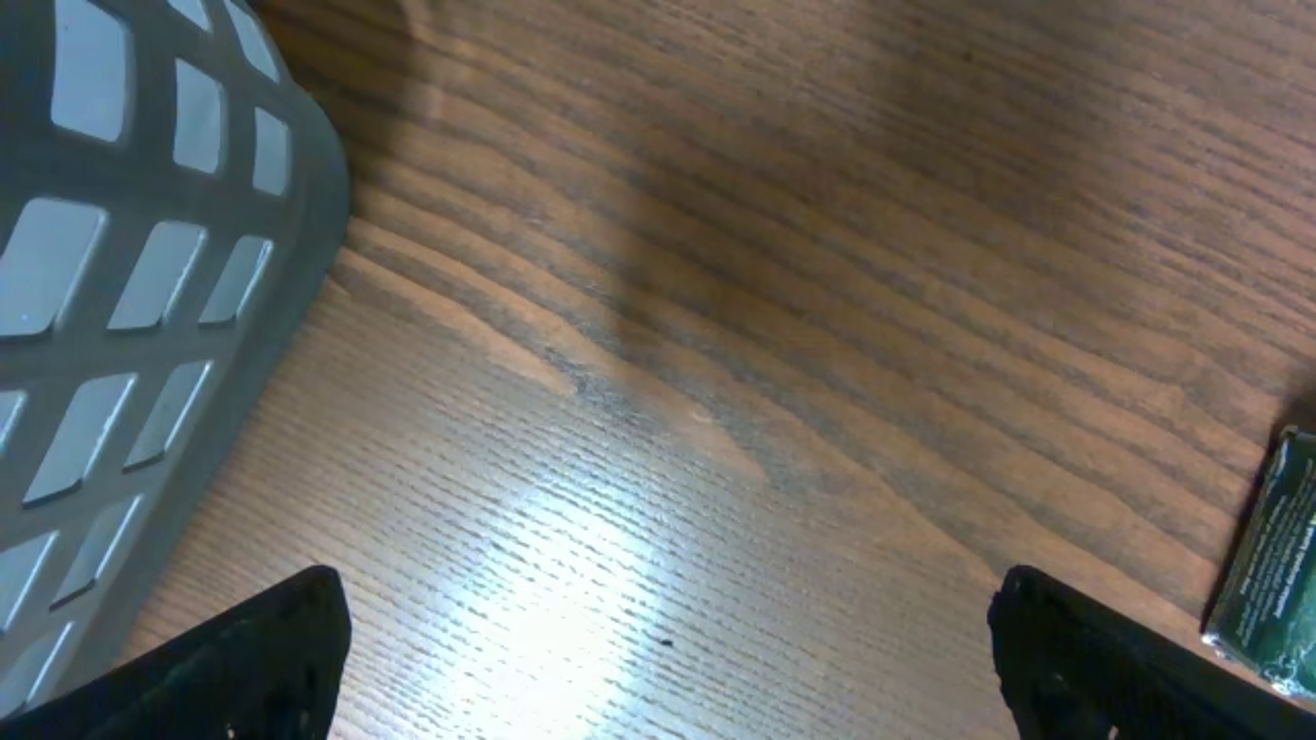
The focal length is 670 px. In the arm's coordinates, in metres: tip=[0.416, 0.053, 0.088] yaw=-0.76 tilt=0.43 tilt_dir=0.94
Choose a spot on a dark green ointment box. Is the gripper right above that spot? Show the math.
Dark green ointment box: pixel (1259, 634)
Where the gripper would land: (682, 478)
Gap right in the picture ≈ 0.150 m
Gap up in the picture ≈ -0.035 m
Picture right, in the arm's axes = (cos(yaw), sin(yaw)) = (cos(-0.76), sin(-0.76)) = (0.725, -0.689)
Picture up, in the arm's axes = (-sin(yaw), cos(yaw)) = (0.689, 0.725)
Move = gap right × picture right + gap up × picture up = 0.150 × (0.725, -0.689) + (-0.035) × (0.689, 0.725) = (0.085, -0.129) m
Target = tip + move = (0.416, 0.053) + (0.085, -0.129) = (0.501, -0.076) m
Length of the move = √(0.085² + (-0.129)²) = 0.154 m
Lined up (within 0.02 m)? 0.154 ≥ 0.02, so no
